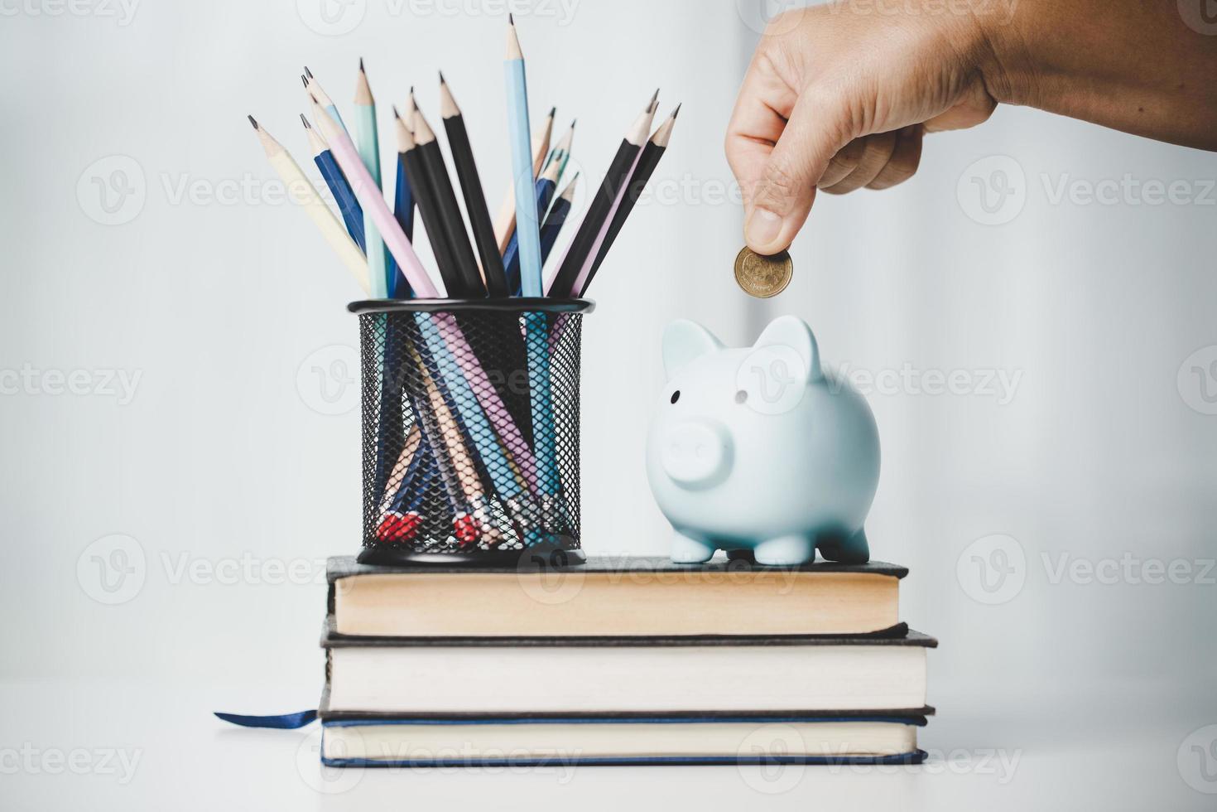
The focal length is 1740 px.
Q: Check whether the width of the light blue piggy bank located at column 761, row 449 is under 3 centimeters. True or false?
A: false
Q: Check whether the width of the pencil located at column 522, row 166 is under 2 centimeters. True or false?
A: true
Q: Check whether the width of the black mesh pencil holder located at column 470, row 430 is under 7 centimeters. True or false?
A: false
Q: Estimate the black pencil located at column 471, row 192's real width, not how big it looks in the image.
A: The width of the black pencil located at column 471, row 192 is 0.6 centimeters.
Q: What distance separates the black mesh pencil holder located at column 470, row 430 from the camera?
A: The black mesh pencil holder located at column 470, row 430 has a depth from the camera of 64.2 centimeters.
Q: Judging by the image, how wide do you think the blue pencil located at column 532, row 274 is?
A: The blue pencil located at column 532, row 274 measures 0.7 centimeters across.
